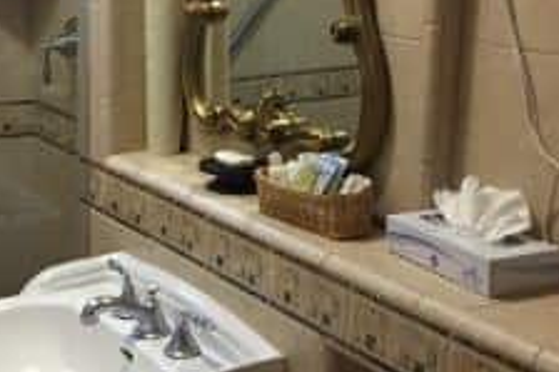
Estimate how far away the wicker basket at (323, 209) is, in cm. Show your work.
Endpoints: (257, 200), (375, 211)
Physical size ≈ 17.0 cm
Size in the image = √((375 - 257)² + (211 - 200)²) = 119 px
Focal length ≈ 1060 px
Distance from the camera = focal length × physical size / size in the image = 1060 × 17.0 / 119 = 151.4 cm
